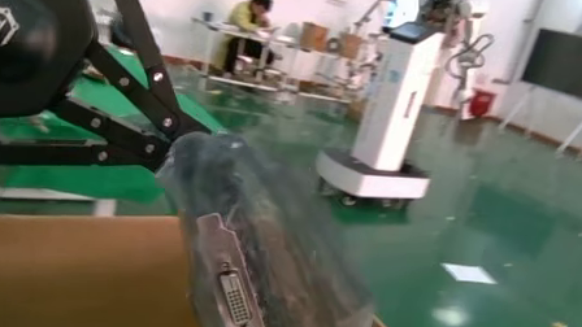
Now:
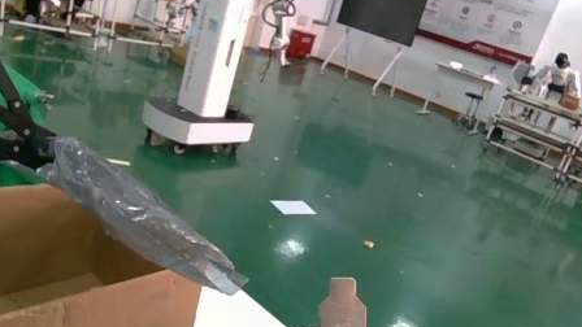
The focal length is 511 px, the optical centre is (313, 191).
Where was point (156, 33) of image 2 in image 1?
[336, 89]
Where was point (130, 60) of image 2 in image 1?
[310, 114]
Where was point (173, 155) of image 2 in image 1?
[343, 206]
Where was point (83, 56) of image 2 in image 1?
[268, 110]
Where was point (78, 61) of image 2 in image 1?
[263, 114]
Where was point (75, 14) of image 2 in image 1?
[265, 71]
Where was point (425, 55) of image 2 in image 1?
out of view
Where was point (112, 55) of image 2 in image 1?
[294, 109]
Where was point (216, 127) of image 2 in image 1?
[389, 181]
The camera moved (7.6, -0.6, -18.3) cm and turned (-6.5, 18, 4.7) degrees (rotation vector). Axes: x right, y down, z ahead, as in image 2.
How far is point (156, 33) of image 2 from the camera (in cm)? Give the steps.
In image 1: (336, 89)
Lens distortion: small
Corrected for the turn = (336, 89) rotated by (6.5, -18, -4.7) degrees = (158, 27)
Parallax in y = 27 − 33 = -6 px, too small to triangulate
Estimated depth ≈ 628.1 cm
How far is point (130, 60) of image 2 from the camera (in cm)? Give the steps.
In image 1: (310, 114)
Lens distortion: small
Corrected for the turn = (310, 114) rotated by (6.5, -18, -4.7) degrees = (132, 54)
Parallax in y = 54 − 60 = -6 px, too small to triangulate
Estimated depth ≈ 535.0 cm
